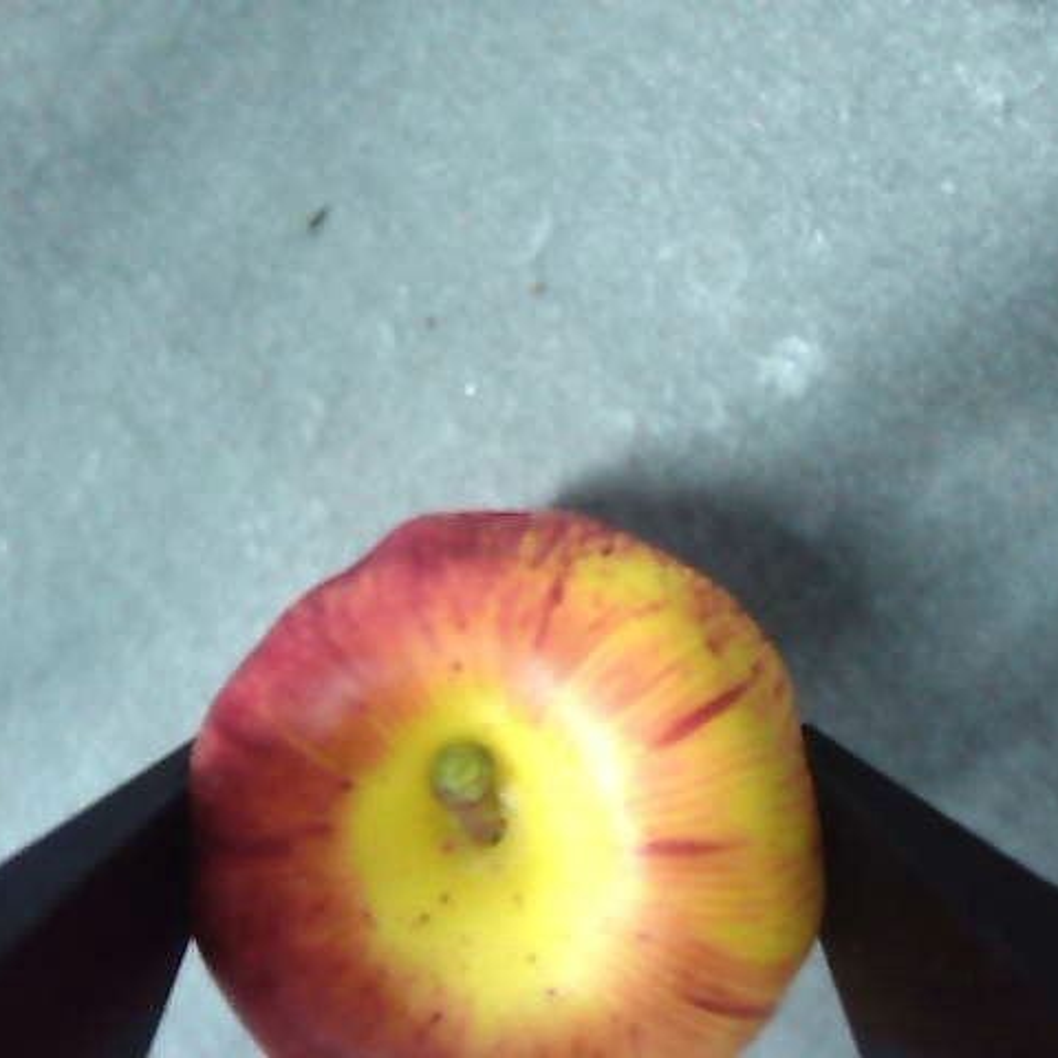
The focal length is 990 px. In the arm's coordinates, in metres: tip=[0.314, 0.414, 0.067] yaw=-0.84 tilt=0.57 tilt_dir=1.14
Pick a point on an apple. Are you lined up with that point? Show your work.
Apple: pixel (505, 785)
Going straight down, the gripper lands at: (508, 764)
Offset right in the image ≈ 0.007 m
Offset up in the image ≈ 0.000 m
Image right, in the arm's axes = (cos(yaw), sin(yaw)) = (cos(-0.84), sin(-0.84)) = (0.667, -0.745)
Image up, in the arm's axes = (-sin(yaw), cos(yaw)) = (0.745, 0.667)
Move = offset right × image right + offset up × image up = 0.007 × (0.667, -0.745) + 0.000 × (0.745, 0.667) = (0.005, -0.005) m
New position = tip + move = (0.314, 0.414) + (0.005, -0.005) = (0.319, 0.409) m
Length of the move = √(0.005² + (-0.005)²) = 0.007 m
Lined up (within 0.02 m)? 0.007 < 0.02, so yes
